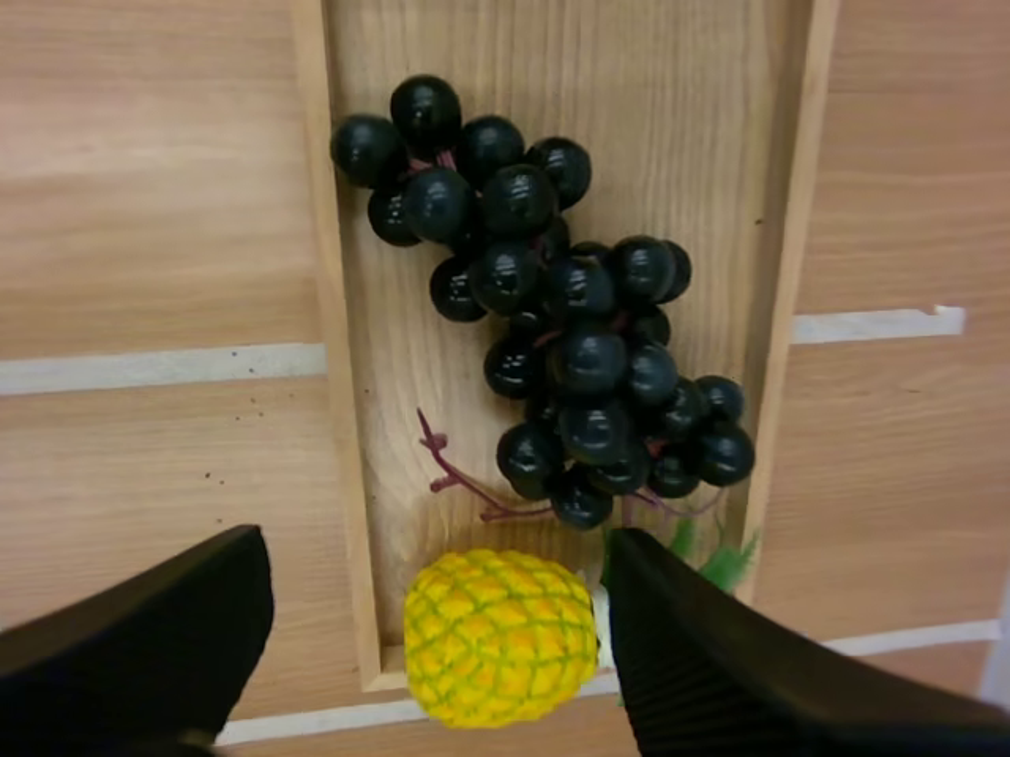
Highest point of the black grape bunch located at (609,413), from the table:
0.064 m
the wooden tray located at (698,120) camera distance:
0.203 m
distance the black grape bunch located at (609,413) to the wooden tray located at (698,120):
0.107 m
